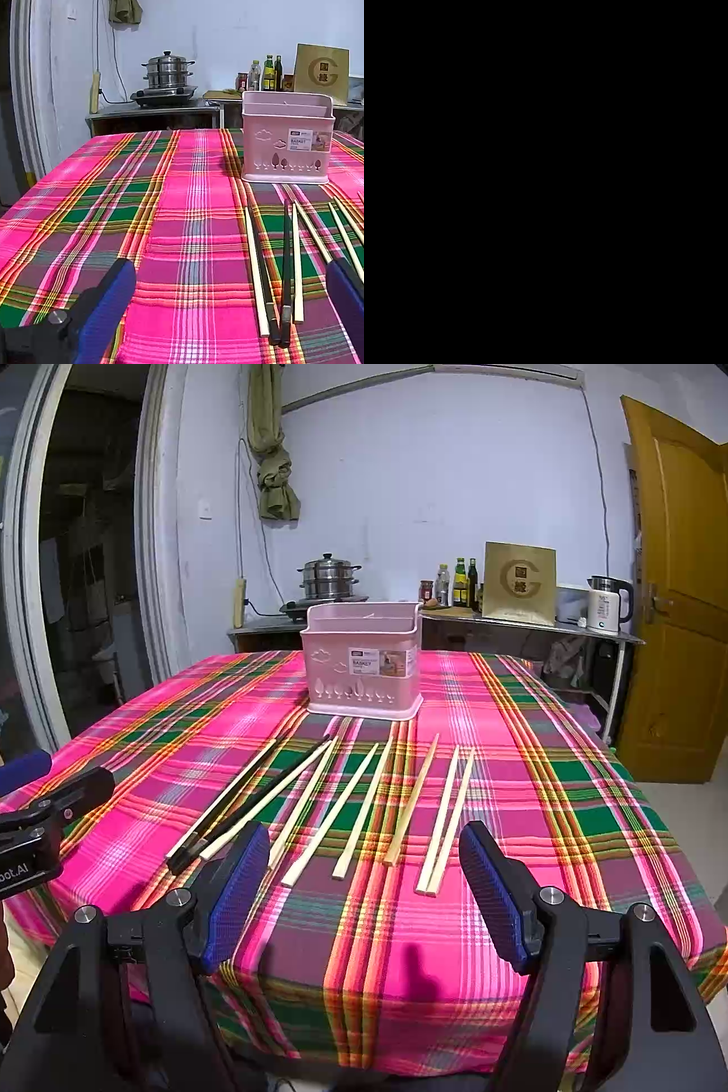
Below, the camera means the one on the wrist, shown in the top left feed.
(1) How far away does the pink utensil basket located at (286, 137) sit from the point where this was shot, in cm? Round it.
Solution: I'd say 38 centimetres.
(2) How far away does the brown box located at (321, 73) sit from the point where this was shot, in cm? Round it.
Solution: I'd say 115 centimetres.
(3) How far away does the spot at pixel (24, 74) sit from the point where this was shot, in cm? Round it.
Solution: I'd say 106 centimetres.
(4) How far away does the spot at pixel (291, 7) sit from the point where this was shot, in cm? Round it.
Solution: I'd say 140 centimetres.
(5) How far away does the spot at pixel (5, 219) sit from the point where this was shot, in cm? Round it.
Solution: I'd say 36 centimetres.
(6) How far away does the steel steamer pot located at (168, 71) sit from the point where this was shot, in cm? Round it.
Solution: I'd say 142 centimetres.
